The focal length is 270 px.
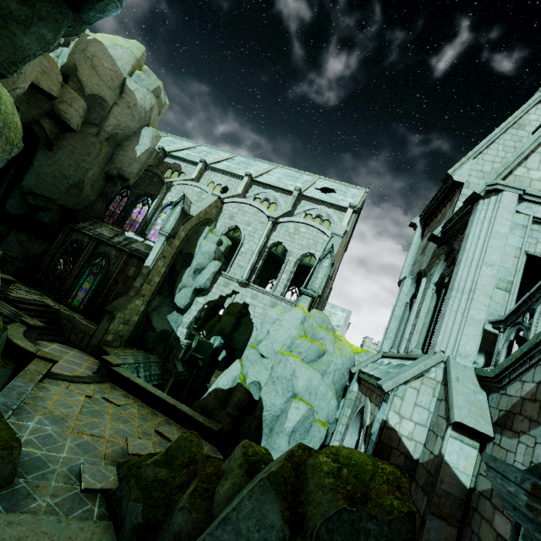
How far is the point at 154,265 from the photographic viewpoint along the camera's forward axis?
20172 mm

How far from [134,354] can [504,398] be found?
826 inches

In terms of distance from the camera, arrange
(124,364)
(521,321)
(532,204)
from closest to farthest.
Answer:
(521,321) < (532,204) < (124,364)

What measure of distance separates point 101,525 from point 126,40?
34.9 m

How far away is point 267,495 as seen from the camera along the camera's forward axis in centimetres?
489

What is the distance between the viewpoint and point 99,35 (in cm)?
2397

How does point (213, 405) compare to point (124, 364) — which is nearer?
point (213, 405)

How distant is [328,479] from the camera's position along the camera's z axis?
17.1ft

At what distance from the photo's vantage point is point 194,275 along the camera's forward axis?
23172 millimetres

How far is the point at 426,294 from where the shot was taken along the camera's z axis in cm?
1070

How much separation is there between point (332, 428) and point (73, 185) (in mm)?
25275

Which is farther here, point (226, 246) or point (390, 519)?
point (226, 246)

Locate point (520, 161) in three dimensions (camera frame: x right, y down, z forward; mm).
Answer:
(7813, -3398, 8461)

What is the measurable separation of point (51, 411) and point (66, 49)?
35.1 m

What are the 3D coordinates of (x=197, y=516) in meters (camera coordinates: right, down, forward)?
(-1.64, 5.50, 6.06)

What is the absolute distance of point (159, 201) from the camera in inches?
1059

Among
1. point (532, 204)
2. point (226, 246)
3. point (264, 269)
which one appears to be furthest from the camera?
point (264, 269)

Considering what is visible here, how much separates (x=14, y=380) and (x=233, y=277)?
1505 cm

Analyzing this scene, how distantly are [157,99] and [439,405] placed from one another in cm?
3253

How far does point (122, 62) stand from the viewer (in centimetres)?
2398

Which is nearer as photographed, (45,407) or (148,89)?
(45,407)

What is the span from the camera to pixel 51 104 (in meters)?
19.6

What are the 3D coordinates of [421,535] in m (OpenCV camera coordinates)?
(3.05, 5.35, 5.46)
